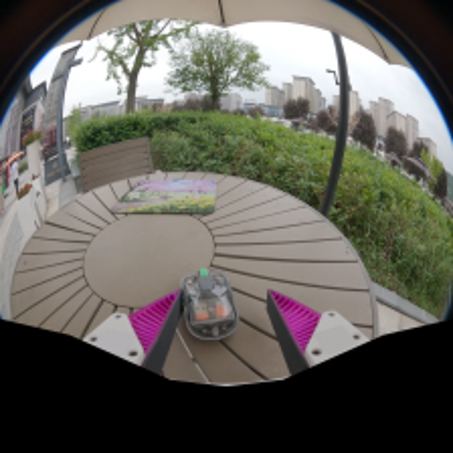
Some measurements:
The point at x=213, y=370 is 0 mm above the work surface.
